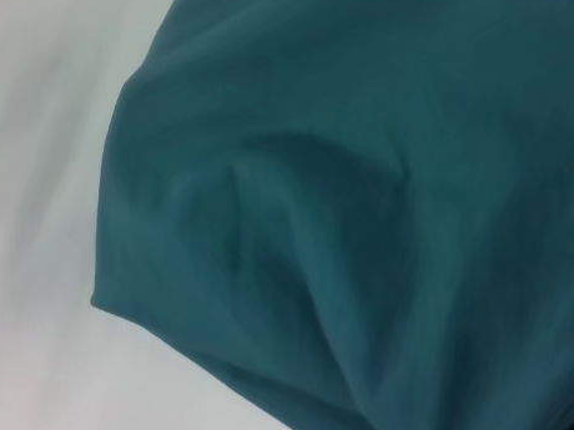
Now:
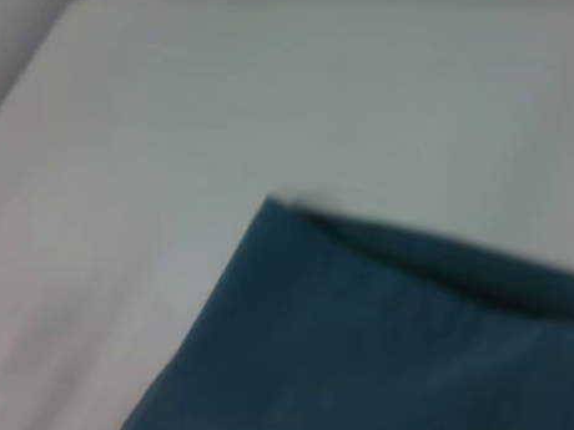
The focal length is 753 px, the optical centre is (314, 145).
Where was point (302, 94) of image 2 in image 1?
out of view
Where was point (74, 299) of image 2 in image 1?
[60, 42]
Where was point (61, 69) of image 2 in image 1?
out of view
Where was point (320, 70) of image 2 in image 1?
out of view
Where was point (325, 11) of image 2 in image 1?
out of view
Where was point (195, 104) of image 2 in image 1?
out of view
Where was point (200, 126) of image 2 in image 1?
out of view
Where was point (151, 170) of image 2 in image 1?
out of view
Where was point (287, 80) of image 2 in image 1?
out of view
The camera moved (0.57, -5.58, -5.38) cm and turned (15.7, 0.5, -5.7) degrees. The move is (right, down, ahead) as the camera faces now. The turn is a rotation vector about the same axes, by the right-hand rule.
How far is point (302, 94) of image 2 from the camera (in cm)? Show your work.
Match in image 1: out of view, so can't triangulate
Depth: about 48.4 cm
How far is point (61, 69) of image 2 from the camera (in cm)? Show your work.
Match in image 1: out of view, so can't triangulate
Depth: about 69.5 cm
